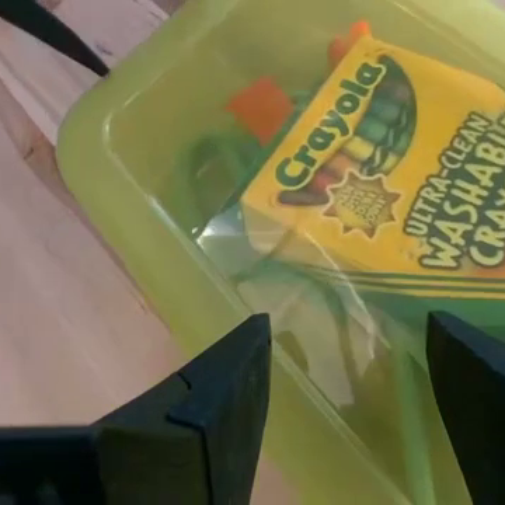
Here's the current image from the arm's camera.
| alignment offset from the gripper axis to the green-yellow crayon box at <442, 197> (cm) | right by 4, up by 2 |
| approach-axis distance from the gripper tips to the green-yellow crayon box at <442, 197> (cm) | 6 |
